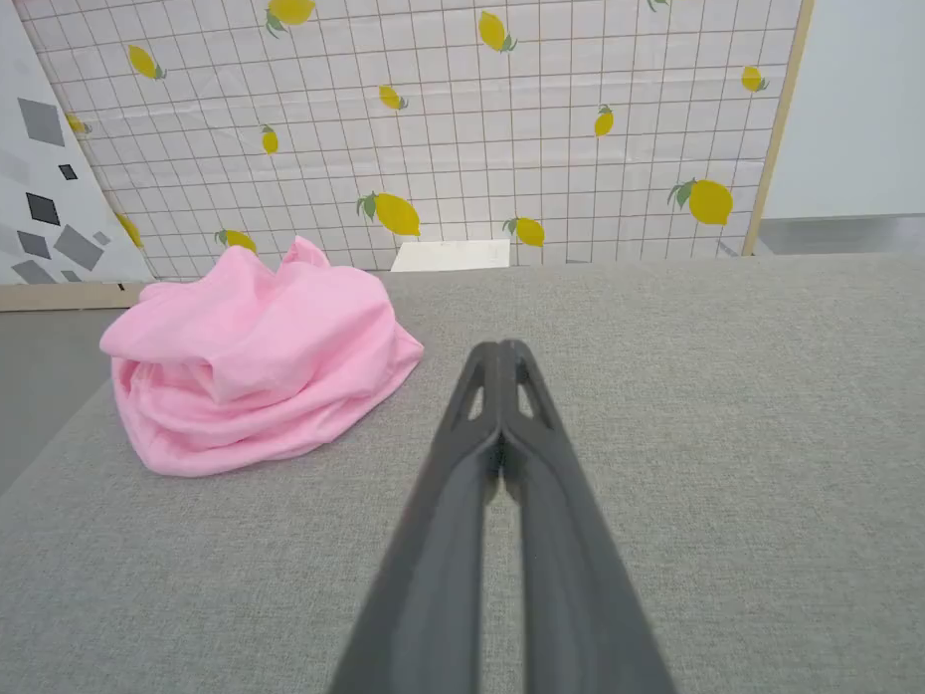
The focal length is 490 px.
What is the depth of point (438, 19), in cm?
75.1
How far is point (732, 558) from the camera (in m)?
0.216
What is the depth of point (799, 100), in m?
0.914
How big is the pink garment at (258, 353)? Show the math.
Real span: about 18.2 cm
Endpoints: (121, 418), (386, 294)
Span in the image = sqrt((386 - 121)^2 + (418 - 294)^2) = 293 px
